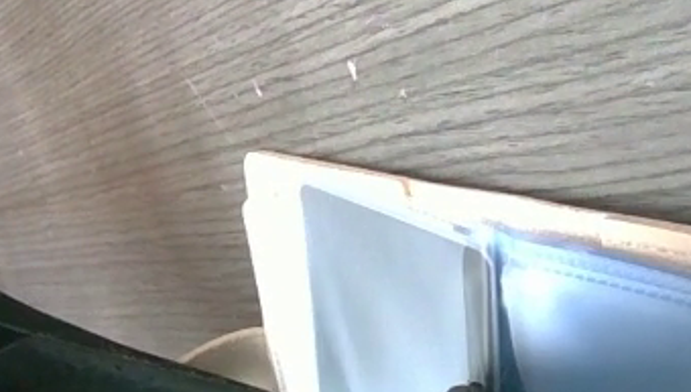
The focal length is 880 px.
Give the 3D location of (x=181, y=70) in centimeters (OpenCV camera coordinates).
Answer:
(-3.6, -2.8, 21.7)

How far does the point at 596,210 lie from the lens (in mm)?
121

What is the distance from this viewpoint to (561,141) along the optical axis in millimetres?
124

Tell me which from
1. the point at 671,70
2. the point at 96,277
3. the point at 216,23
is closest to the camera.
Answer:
the point at 671,70

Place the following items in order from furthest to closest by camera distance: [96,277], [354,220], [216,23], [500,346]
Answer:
1. [96,277]
2. [216,23]
3. [354,220]
4. [500,346]

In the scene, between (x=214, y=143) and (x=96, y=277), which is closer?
(x=214, y=143)

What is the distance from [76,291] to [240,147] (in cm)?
15.3

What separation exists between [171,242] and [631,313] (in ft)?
0.512

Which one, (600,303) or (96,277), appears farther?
(96,277)

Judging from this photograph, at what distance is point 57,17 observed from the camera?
272 mm

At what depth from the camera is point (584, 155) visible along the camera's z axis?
12.1 cm

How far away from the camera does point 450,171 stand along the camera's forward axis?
14.6 cm

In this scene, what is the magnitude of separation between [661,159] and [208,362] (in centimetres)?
14.4

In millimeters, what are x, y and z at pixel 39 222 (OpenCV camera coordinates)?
(-108, 11, 343)

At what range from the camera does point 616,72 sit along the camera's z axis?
0.114 metres

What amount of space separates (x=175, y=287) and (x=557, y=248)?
0.495 feet

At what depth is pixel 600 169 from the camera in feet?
0.391

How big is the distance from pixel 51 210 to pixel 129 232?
66 millimetres

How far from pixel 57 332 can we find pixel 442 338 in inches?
3.86

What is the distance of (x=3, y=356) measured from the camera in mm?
205

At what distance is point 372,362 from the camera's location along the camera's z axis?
0.171m

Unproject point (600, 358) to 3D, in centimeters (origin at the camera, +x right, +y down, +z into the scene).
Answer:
(3.7, 2.3, 12.3)

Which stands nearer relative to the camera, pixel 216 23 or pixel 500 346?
pixel 500 346
